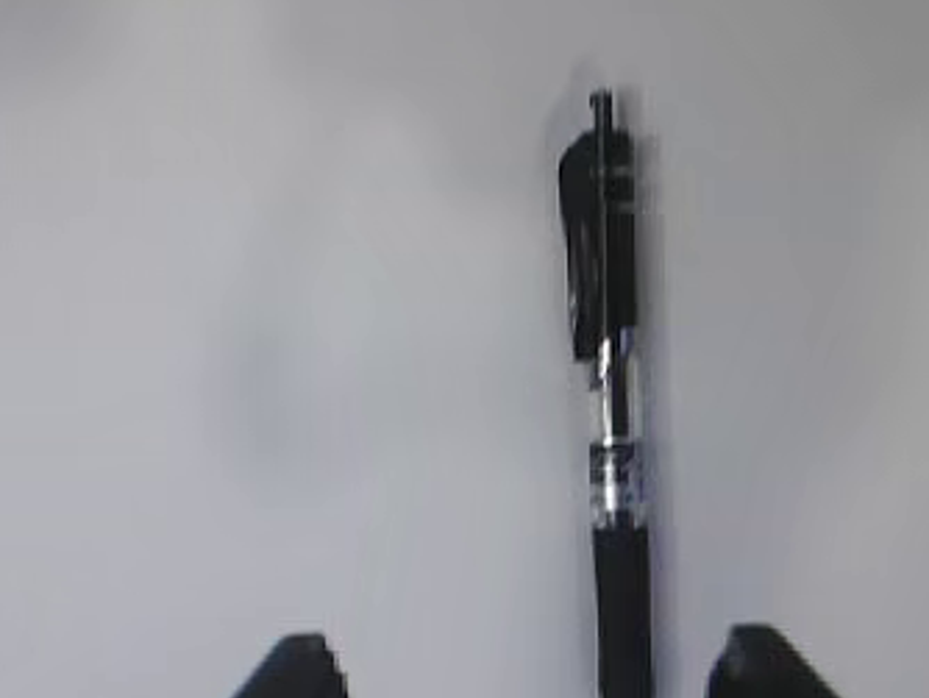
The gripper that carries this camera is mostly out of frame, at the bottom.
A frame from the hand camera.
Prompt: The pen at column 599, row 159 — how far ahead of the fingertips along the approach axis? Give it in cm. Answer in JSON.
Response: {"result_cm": 18.0}

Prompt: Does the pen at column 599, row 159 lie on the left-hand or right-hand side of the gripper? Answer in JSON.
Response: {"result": "right"}

